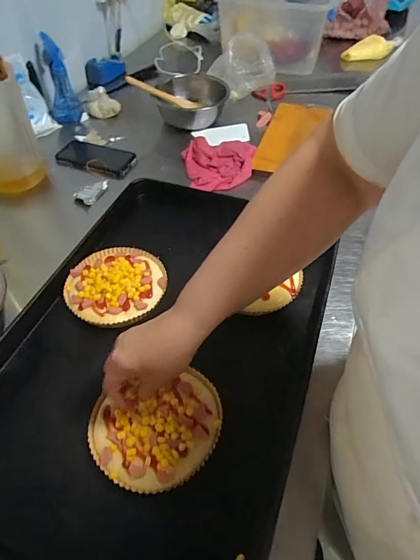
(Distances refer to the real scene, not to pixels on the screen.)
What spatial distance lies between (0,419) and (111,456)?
16.0 centimetres

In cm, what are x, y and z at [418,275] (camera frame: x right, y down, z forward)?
(11.0, -0.2, 20.9)

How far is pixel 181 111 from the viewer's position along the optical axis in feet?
2.809

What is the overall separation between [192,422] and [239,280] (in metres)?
0.188

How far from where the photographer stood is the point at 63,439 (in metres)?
0.480

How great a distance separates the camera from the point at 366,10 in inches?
46.30

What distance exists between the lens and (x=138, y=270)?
595mm

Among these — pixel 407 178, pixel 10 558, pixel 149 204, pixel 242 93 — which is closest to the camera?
pixel 407 178

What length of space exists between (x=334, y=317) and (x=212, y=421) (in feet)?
0.791

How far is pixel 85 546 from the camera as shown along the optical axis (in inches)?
15.81

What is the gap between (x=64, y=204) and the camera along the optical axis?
0.825 m

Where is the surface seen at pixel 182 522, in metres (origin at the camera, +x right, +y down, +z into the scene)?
(-0.030, 0.263, 0.429)

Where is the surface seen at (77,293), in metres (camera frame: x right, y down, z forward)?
(-0.192, 0.019, 0.574)

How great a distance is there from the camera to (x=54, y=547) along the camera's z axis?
396 millimetres

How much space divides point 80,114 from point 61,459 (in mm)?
785

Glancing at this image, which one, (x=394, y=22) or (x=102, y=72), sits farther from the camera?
(x=394, y=22)

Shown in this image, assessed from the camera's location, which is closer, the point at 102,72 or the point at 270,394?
the point at 270,394

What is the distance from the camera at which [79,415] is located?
1.640ft

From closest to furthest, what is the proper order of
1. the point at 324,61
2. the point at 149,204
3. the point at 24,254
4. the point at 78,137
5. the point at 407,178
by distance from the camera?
1. the point at 407,178
2. the point at 149,204
3. the point at 24,254
4. the point at 78,137
5. the point at 324,61

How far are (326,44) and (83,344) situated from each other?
3.947 feet

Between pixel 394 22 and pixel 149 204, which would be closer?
pixel 149 204

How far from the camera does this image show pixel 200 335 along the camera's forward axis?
37.6cm

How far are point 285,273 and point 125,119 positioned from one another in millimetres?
869
